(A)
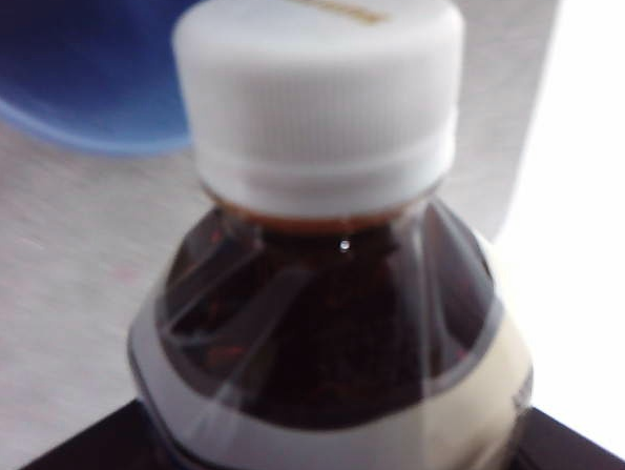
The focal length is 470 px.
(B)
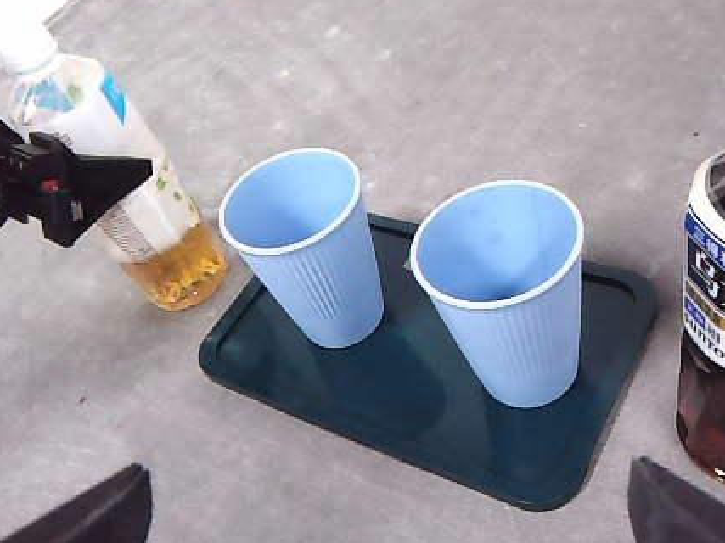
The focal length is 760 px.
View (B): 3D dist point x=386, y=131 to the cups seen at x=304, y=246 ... 24.3 cm
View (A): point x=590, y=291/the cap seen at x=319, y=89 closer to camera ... the cap seen at x=319, y=89
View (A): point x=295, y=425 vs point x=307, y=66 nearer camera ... point x=295, y=425
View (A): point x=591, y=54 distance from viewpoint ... 53.5 cm
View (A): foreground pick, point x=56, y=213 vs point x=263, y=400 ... point x=263, y=400
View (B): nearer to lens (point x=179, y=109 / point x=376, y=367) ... point x=376, y=367
